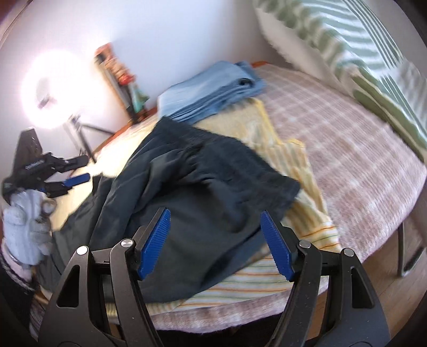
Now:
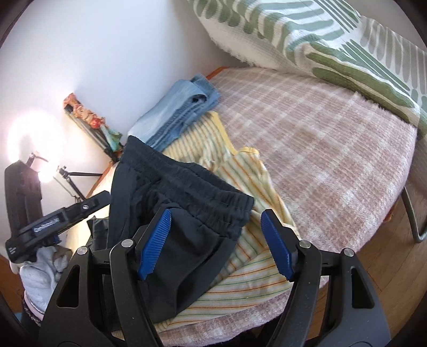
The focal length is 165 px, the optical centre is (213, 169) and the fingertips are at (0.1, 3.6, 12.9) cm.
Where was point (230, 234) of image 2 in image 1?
[276, 214]
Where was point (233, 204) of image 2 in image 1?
[284, 186]
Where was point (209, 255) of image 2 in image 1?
[252, 233]
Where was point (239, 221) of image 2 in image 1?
[286, 203]
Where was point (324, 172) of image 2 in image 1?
[355, 180]
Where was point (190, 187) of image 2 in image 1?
[235, 162]
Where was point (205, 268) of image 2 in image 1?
[245, 246]
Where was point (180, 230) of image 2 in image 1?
[218, 204]
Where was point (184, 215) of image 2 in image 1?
[224, 189]
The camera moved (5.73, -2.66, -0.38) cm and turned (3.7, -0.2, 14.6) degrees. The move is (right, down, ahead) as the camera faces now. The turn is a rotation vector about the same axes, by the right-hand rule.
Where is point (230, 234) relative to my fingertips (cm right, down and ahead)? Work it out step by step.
Same point in image 1: (276, 214)
Lens distortion: small
Without the rotation = (276, 214) rotated by (-3.7, 0.2, -14.6) degrees = (289, 208)
Disparity in x = 289 - 230 = 59 px
Pixels from centre = 289 - 213 = 76 px
Depth = (focal length * move right - pixels from centre * move ahead) / disparity = (165 * 5.73 - 76 * (-0.38)) / 59 = (945.45 - (-28.88)) / 59 = 974.33 / 59 = 16.5 cm
Right of the camera ~ 1.8 cm
Down from the camera ~ 6.9 cm
From the fingertips = (right, down, depth) - fingertips = (1.8, 6.9, 16.5) - (0.1, 3.6, 12.9) = (1.7, 3.3, 3.6) cm
Would closing now pinch that exact spot? no
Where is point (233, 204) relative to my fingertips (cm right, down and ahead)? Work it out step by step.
Same point in image 1: (284, 186)
Lens distortion: small
Without the rotation = (284, 186) rotated by (-3.7, 0.2, -14.6) degrees = (288, 178)
Disparity in x = 288 - 233 = 55 px
Pixels from centre = 288 - 213 = 75 px
Depth = (focal length * move right - pixels from centre * move ahead) / disparity = (165 * 5.73 - 75 * (-0.38)) / 55 = (945.45 - (-28.5)) / 55 = 973.95 / 55 = 17.7 cm
Right of the camera = (x - centre x) * depth / focal length = (233 - 213) * 17.7 / 165 = 2.1 cm
Down from the camera = (y - centre y) * depth / focal length = (204 - 169) * 17.7 / 165 = 3.8 cm
From the fingertips = (right, down, depth) - fingertips = (2.1, 3.8, 17.7) - (0.1, 3.6, 12.9) = (2.0, 0.2, 4.8) cm
Would closing now pinch that exact spot? no
